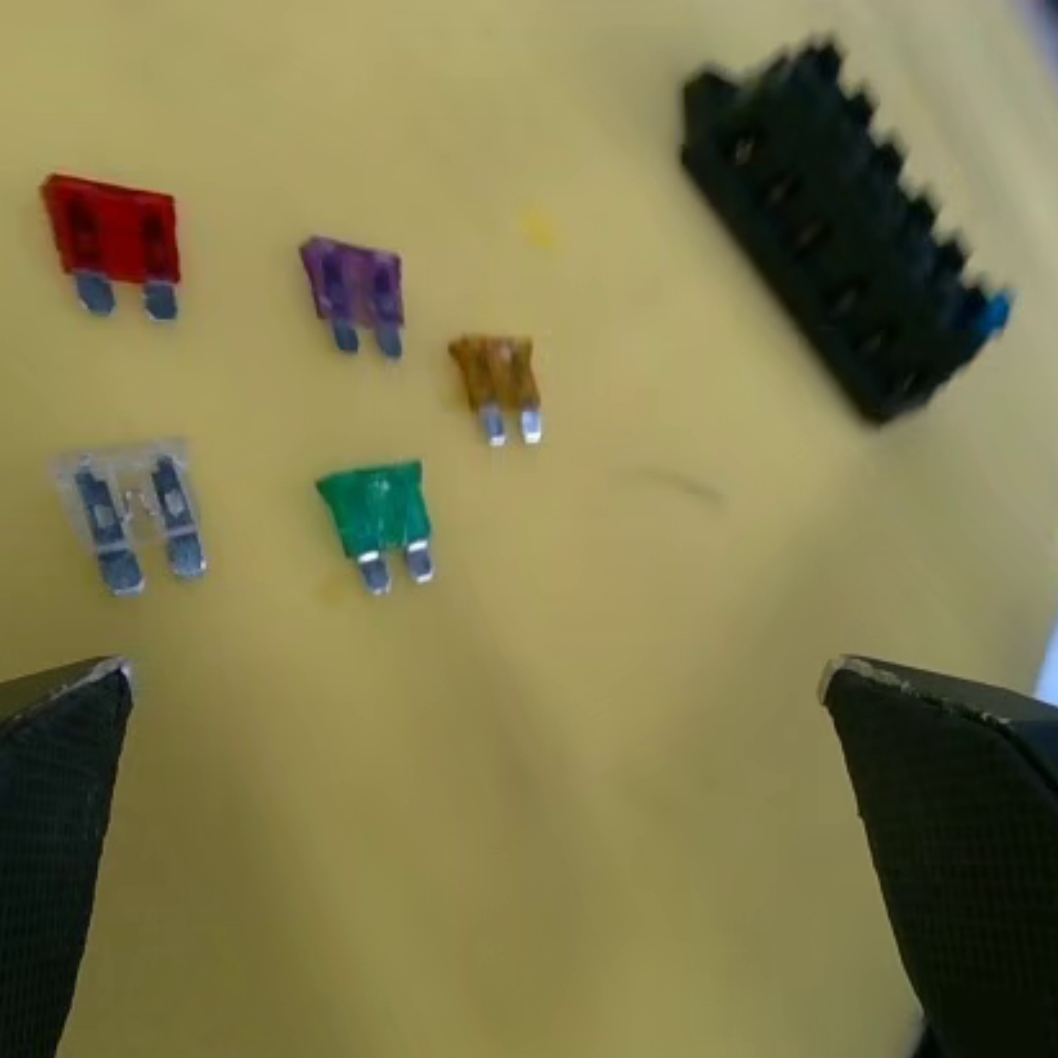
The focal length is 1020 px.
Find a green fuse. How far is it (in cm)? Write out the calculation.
Location: (374, 516)
Opposite edges: (368, 466), (388, 588)
Size in pixels = sqrt((388 - 368)^2 + (588 - 466)^2) = 124 px
Physical size: about 1.9 cm
Depth = focal length * physical size / size in pixels = 1020 * 1.9 / 124 = 15.6 cm
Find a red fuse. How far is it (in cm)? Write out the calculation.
Location: (114, 232)
Opposite edges: (57, 243), (178, 254)
Size in pixels = sqrt((178 - 57)^2 + (254 - 243)^2) = 121 px
Physical size: about 1.8 cm
Depth = focal length * physical size / size in pixels = 1020 * 1.8 / 121 = 15.2 cm
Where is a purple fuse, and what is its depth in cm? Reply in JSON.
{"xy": [353, 274], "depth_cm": 17.3}
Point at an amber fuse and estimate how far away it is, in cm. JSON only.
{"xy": [495, 379], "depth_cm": 18.6}
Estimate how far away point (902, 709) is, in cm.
8.7
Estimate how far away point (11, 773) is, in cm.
7.3
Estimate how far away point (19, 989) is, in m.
0.074
